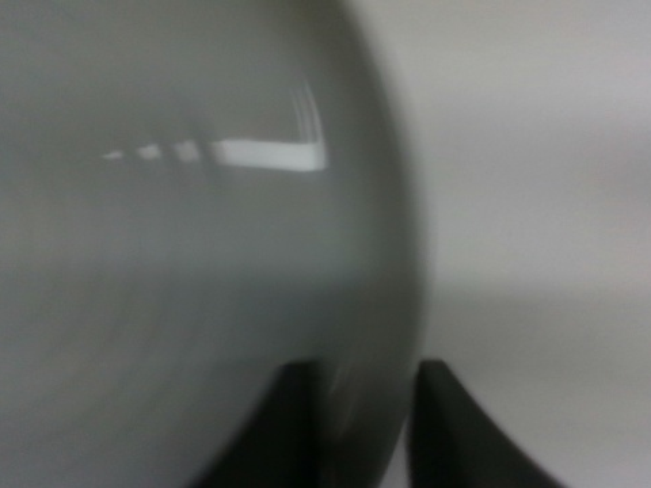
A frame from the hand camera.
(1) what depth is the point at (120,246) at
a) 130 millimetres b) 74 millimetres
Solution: a
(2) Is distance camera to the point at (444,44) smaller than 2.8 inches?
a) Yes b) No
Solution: b
